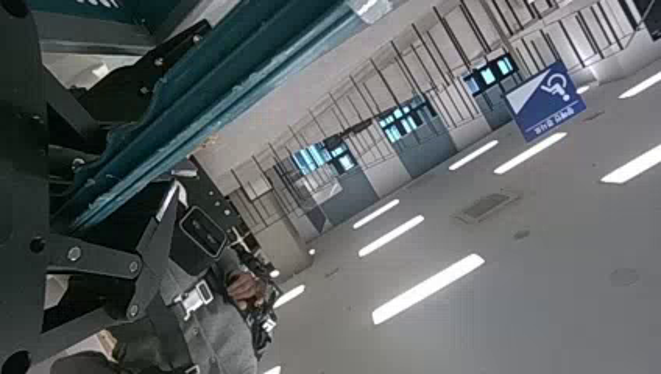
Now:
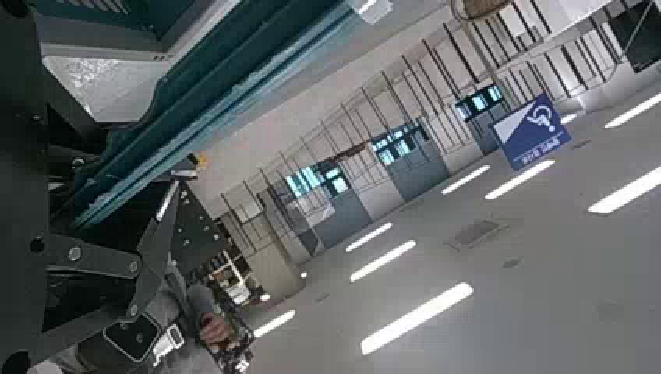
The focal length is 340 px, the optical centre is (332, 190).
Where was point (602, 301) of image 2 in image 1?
[615, 268]
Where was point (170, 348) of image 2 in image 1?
[200, 303]
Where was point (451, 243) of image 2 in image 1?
[460, 217]
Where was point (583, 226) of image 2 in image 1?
[596, 196]
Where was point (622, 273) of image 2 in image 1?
[637, 240]
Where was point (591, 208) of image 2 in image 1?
[605, 178]
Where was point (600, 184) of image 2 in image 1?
[614, 155]
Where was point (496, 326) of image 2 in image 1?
[507, 294]
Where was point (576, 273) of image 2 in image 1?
[588, 242]
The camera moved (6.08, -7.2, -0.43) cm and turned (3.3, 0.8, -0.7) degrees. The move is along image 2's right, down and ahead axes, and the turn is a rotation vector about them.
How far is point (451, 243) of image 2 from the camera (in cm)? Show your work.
Match in image 1: (460, 217)
Lens distortion: small
With the camera's turn undone = (460, 217) rotated by (-3.3, -0.8, 0.7) degrees = (455, 238)
Disparity in y = 238 - 243 = -5 px, too small to triangulate
Depth: about 479.9 cm
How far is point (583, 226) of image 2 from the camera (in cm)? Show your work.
Match in image 1: (596, 196)
Lens distortion: small
With the camera's turn undone = (596, 196) rotated by (-3.3, -0.8, 0.7) degrees = (589, 219)
Disparity in y = 219 - 226 = -7 px, too small to triangulate
Depth: about 332.9 cm
